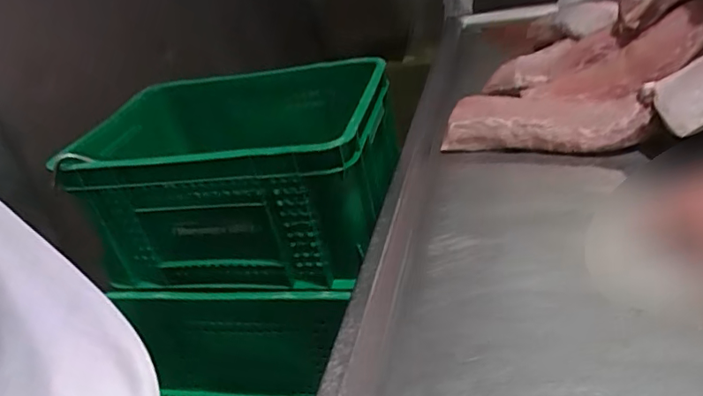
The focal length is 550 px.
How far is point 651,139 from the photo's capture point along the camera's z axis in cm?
105.8

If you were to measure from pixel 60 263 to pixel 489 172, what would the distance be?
0.910 m

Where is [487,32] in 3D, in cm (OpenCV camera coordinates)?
(61.9, -75.6, 250.0)

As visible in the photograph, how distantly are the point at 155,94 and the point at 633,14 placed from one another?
1.108 metres

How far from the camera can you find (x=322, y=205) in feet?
2.717

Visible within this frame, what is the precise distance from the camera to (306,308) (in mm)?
902

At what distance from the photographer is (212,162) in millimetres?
817

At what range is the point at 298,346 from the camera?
945mm

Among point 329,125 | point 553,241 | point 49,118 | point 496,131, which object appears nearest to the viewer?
point 553,241

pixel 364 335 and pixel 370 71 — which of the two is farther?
pixel 370 71

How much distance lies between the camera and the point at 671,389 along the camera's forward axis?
0.560 meters

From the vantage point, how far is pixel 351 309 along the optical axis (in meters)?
0.698

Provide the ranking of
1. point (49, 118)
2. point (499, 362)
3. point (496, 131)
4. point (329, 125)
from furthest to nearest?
1. point (49, 118)
2. point (329, 125)
3. point (496, 131)
4. point (499, 362)

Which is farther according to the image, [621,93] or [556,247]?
[621,93]

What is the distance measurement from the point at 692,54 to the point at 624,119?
0.698 ft

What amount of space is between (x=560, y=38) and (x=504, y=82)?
0.456m

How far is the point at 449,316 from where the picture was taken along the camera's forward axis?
0.701 m

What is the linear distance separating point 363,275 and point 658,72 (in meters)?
0.816

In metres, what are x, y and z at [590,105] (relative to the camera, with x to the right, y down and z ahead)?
(0.512, -0.198, 1.173)

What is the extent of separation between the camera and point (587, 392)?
0.574m

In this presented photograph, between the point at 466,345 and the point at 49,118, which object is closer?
the point at 466,345

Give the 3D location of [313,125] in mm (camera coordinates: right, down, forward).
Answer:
(-88, -165, 1256)

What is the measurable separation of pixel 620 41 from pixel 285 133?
83.5cm
